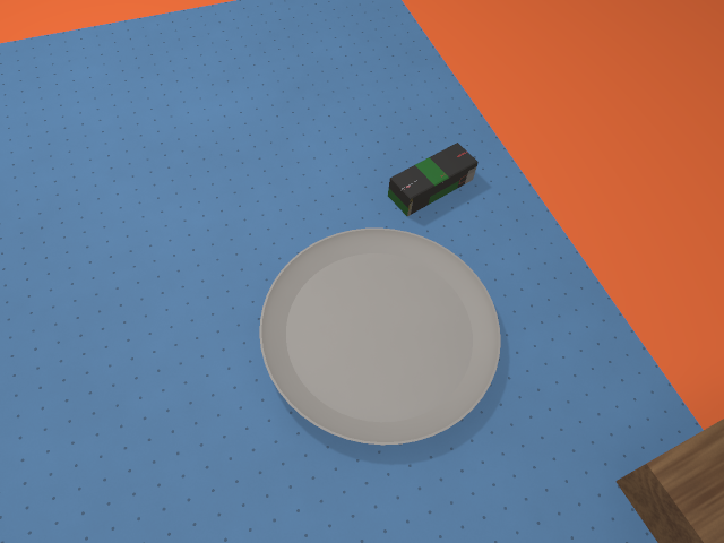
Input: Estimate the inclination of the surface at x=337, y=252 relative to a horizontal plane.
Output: 26°
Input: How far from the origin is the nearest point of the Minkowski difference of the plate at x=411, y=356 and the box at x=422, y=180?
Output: 21mm
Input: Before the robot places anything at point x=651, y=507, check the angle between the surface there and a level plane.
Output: 90°
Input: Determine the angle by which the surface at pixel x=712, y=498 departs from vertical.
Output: 90°
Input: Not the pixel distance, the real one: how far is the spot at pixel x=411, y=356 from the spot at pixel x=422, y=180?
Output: 127mm
